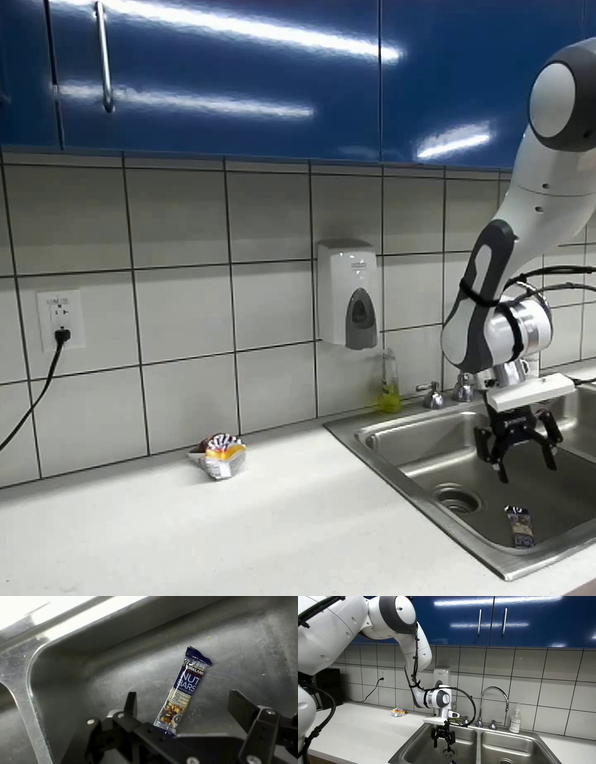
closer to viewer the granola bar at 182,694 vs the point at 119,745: The point at 119,745
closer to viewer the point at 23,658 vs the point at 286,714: The point at 23,658
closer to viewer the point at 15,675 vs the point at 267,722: The point at 267,722
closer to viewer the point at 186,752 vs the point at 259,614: The point at 186,752
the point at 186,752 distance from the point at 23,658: 22.9 centimeters
